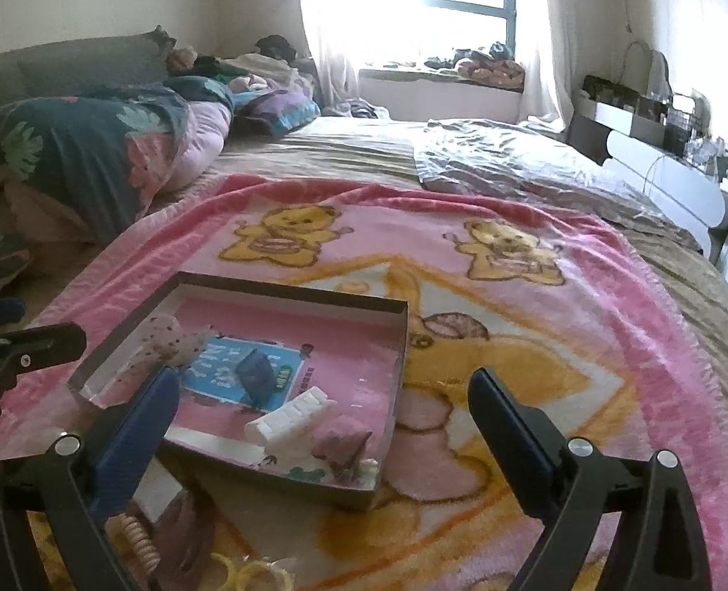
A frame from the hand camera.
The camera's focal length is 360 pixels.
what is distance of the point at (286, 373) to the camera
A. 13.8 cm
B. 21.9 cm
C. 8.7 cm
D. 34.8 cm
D

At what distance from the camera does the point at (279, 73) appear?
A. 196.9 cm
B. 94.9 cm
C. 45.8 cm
A

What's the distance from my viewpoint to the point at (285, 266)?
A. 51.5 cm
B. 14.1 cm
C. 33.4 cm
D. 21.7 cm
A

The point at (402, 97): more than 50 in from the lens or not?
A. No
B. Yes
B

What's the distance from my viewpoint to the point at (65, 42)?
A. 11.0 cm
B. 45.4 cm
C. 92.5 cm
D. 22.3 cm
C

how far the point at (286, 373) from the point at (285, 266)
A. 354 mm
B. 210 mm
B

